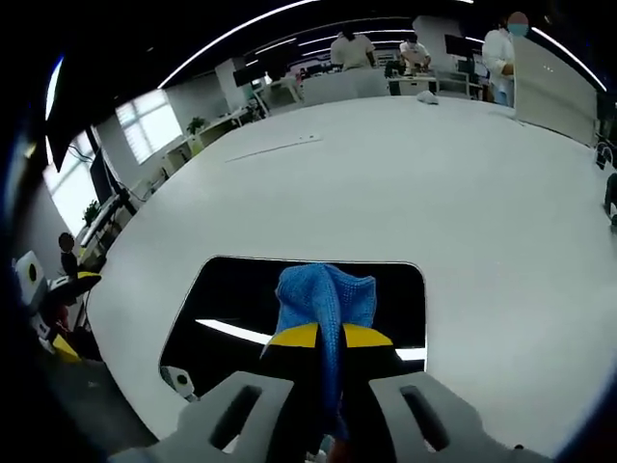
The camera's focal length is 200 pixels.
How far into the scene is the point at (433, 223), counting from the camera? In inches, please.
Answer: Estimated at 7.2 in.
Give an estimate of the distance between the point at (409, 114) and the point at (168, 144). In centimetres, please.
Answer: ~563.7 cm
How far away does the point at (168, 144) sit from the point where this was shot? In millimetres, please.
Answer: The camera is 3729 mm from the point at (168, 144).
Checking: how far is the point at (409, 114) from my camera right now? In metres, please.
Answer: Roughly 0.471 m.
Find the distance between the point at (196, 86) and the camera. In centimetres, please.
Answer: Maybe 369.7 cm.
